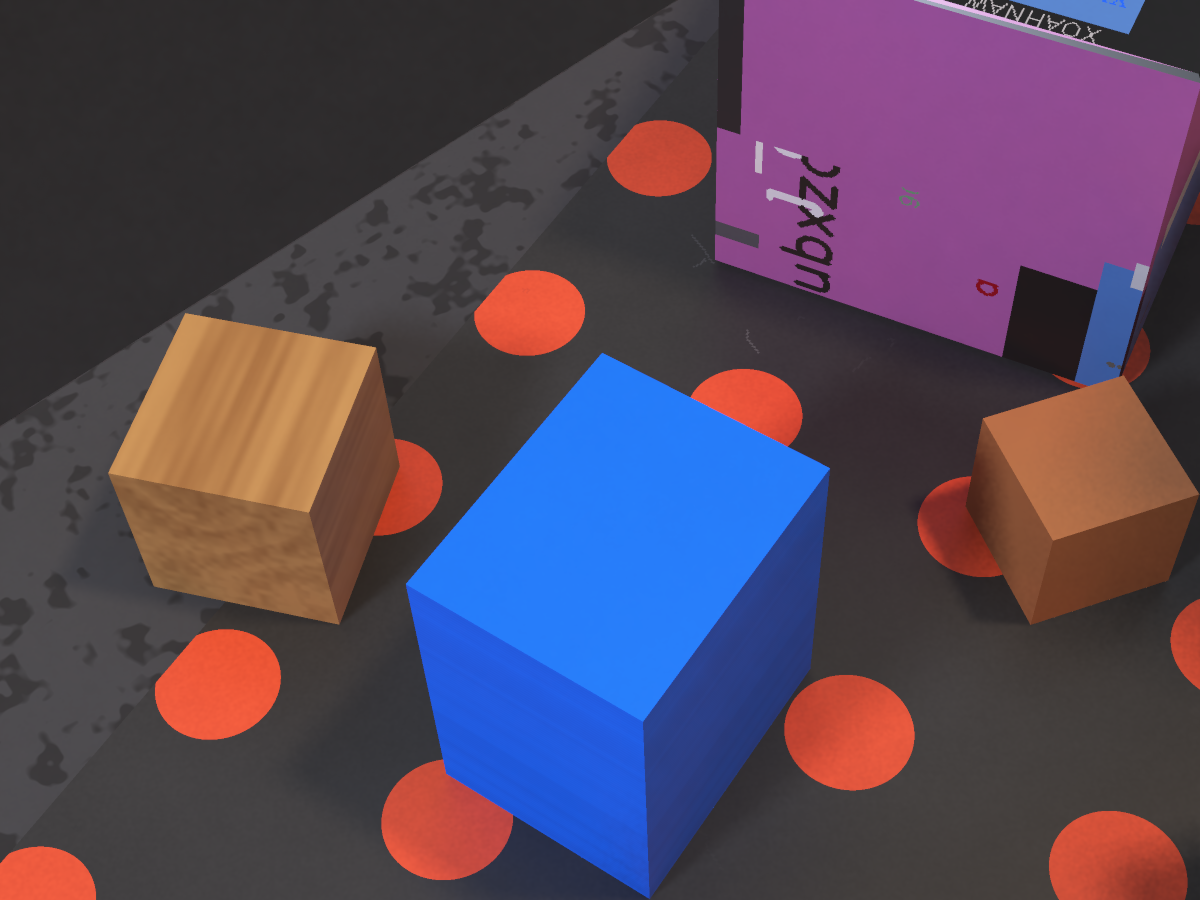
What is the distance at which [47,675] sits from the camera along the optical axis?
30.9cm

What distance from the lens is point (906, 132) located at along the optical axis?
0.308 meters

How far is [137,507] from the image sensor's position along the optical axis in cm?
29.8

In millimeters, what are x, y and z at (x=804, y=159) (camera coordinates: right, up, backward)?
(33, 47, -323)

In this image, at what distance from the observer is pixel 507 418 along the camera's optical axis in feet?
1.098

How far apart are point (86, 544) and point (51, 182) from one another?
1.255 metres

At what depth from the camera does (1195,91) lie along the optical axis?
0.908 feet

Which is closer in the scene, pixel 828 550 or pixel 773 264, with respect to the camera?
pixel 828 550

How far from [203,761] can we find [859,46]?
0.144 metres

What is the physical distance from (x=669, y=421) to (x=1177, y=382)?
11.0 cm

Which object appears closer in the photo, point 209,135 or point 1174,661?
point 1174,661

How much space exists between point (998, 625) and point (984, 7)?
3.65 inches

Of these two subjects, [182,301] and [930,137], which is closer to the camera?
[930,137]

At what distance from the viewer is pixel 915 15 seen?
0.289 metres

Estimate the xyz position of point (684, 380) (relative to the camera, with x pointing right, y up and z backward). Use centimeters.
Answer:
(1.4, 1.2, -33.8)

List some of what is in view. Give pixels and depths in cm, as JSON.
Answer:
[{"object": "block", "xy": [622, 618], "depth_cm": 25.0}]

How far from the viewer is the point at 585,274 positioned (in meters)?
0.353

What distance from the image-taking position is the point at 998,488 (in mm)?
304
